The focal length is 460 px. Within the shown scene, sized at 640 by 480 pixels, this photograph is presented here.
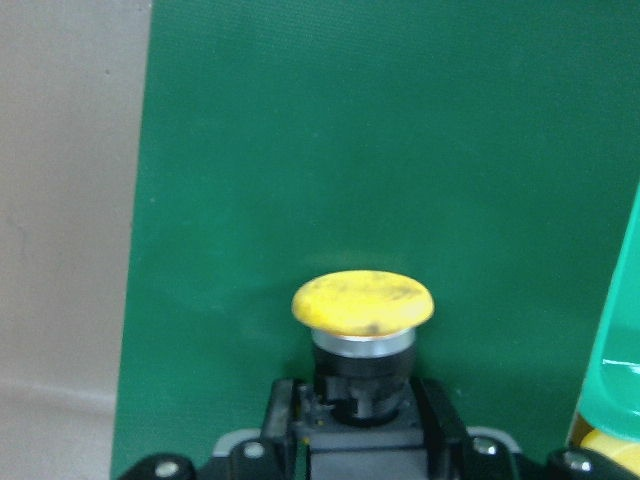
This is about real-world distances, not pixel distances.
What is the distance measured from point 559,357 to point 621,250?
39 mm

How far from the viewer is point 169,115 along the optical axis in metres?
0.135

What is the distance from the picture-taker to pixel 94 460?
0.776 ft

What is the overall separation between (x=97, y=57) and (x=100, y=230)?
77 millimetres

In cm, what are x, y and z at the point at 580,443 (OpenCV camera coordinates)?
(11.4, 9.3, 20.6)

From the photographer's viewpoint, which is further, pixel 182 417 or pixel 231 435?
pixel 182 417

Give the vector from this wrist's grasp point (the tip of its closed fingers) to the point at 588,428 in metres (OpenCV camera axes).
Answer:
(0.107, 0.026, 0.046)

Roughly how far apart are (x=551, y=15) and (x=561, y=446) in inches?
5.39

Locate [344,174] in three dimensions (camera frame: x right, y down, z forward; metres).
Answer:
(0.006, -0.019, 0.139)

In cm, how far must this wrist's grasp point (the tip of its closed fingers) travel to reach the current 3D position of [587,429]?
11.9

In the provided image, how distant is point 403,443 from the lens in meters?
0.120

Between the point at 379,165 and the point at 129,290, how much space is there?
0.283 feet

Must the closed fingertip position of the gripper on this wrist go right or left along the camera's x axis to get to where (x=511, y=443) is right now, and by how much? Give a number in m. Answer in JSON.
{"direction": "right", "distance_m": 0.034}

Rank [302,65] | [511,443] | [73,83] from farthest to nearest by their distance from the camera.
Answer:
1. [73,83]
2. [302,65]
3. [511,443]

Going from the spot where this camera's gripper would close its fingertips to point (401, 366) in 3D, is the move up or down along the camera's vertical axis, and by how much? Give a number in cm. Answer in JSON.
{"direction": "up", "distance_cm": 2.5}

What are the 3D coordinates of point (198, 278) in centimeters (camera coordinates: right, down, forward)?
(-4.0, 1.3, 14.4)

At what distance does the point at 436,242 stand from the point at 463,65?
0.172 ft

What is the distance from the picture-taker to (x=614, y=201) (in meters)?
0.141

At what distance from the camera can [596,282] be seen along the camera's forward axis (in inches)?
5.71

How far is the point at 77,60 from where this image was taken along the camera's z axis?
0.203 meters

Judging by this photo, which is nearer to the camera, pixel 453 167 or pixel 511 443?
pixel 511 443

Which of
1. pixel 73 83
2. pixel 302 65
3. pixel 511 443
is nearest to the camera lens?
pixel 511 443

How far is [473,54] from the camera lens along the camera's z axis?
0.133 meters

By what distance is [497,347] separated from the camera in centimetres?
14.9

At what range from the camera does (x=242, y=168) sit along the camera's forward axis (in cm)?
13.8

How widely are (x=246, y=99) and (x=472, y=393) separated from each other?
11.7 cm

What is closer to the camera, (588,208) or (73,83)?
(588,208)
